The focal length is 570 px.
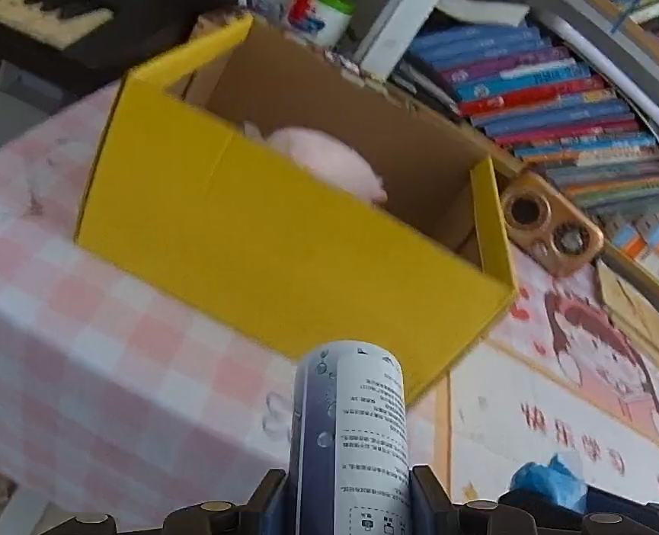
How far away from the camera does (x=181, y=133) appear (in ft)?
0.92

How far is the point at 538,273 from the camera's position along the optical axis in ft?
2.20

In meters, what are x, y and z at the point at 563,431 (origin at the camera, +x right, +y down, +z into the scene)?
(0.203, 0.138, 0.448)

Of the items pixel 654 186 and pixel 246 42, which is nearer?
pixel 246 42

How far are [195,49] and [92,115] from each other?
0.15 meters

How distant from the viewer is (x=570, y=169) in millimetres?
855

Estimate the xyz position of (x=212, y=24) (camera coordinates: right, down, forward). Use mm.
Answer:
(-137, -287, 615)

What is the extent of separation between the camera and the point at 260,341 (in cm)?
34.6

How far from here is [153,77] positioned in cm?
28.9

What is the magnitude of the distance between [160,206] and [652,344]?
69.4cm

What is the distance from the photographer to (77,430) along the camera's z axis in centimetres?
30.4

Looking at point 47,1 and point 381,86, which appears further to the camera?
point 381,86

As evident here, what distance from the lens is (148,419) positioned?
0.936ft

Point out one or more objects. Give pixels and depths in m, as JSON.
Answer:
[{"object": "printed label", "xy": [350, 466], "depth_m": 0.126}, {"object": "yellow cardboard box", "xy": [290, 251], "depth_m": 0.305}]

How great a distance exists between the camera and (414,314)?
31.4cm

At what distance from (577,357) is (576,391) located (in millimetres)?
67

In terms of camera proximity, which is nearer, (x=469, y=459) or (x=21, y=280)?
(x=21, y=280)

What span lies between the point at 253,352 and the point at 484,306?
139 mm
